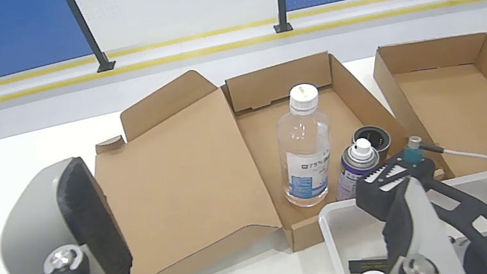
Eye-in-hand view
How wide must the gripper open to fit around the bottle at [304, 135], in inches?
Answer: 2.4 in
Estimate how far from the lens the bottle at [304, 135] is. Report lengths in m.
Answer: 0.352 m
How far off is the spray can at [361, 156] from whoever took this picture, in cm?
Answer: 36.2 cm
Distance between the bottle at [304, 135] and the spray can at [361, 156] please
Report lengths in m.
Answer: 0.074 m
